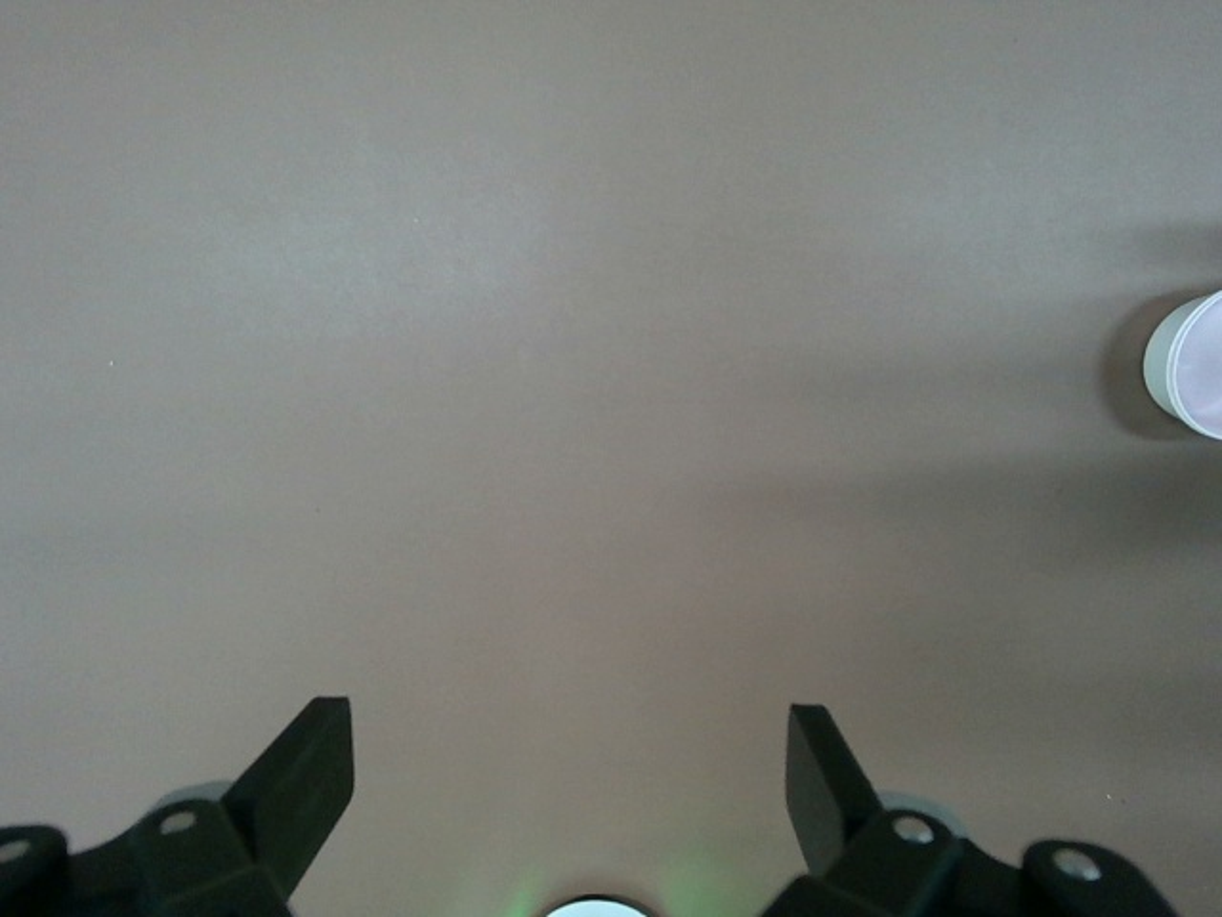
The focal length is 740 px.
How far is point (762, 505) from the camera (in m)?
0.62
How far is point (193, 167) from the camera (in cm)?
57.8
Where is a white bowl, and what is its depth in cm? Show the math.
Pixel: (1180, 367)
Opposite edges: (1182, 306), (1182, 421)
Size in pixels = 421 − 306 = 115 px
Physical size ≈ 8.8 cm
Distance from the camera = focal length × physical size ÷ size in pixels = 740 × 8.8 ÷ 115 = 56.6 cm
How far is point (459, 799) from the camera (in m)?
0.68
